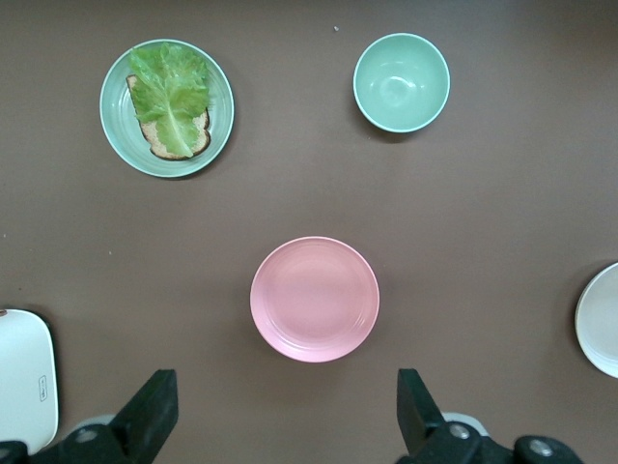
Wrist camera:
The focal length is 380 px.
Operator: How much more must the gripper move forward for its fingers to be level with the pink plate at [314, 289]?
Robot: Looks like 42.8cm.
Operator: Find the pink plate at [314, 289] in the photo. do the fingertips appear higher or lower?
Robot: The fingertips are lower in the photo.
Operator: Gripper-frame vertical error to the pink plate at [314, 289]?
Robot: The gripper should go 6.0cm down.
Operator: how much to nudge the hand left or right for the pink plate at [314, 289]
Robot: About 1.3cm right, I think.
